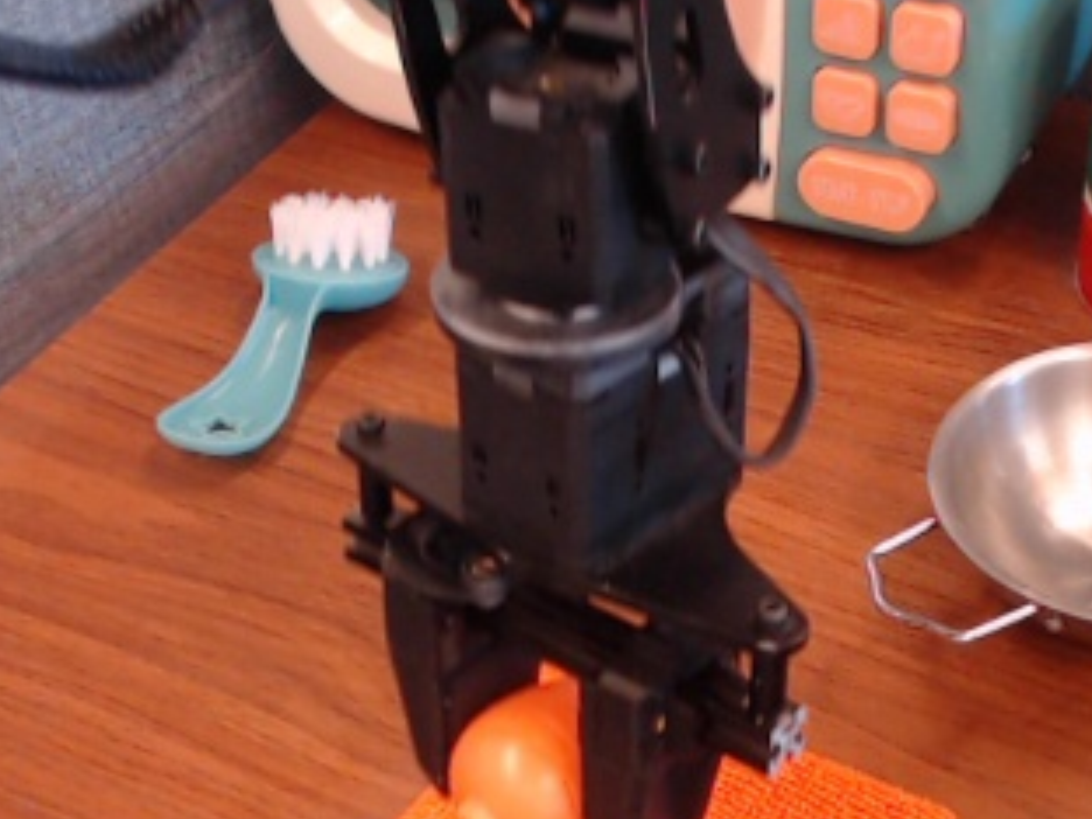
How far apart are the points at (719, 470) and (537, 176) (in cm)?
7.5
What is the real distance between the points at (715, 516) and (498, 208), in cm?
7.1
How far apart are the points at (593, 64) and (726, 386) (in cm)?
6.4
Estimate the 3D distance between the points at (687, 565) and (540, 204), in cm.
6.8
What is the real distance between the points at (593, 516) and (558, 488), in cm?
0.8
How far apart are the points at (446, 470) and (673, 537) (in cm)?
4.5
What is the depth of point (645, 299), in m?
0.337
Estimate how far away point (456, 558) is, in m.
0.389
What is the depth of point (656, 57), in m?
0.299
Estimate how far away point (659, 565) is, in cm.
35.8
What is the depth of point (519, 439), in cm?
34.7
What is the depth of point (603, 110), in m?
0.311
